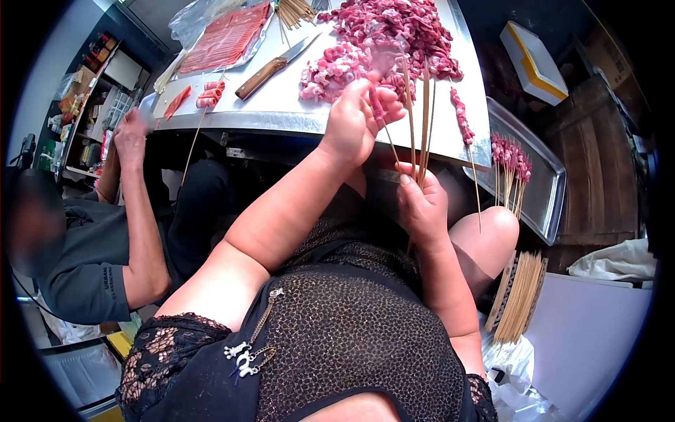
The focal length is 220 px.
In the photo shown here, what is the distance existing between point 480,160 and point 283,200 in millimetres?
322

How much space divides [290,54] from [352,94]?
0.833 ft

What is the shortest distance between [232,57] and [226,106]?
0.153m

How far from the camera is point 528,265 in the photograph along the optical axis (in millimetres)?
495

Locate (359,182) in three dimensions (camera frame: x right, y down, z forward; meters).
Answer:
(0.062, -0.054, 0.539)

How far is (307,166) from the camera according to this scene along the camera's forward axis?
0.263m

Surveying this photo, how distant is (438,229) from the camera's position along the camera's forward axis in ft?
0.896

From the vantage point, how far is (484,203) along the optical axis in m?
0.810

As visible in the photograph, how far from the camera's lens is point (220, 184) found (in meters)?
0.415

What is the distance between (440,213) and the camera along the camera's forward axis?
0.275m

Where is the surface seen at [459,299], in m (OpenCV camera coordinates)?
(0.192, 0.147, 0.269)

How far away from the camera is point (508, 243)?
304mm

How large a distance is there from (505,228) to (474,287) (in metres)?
0.124

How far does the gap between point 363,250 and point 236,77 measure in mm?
460

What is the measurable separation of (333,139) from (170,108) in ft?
1.592

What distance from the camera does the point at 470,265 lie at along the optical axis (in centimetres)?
32.8

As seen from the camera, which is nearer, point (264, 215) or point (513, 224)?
point (264, 215)

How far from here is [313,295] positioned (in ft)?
0.681

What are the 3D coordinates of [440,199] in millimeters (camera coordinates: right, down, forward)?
(149, -7, 280)
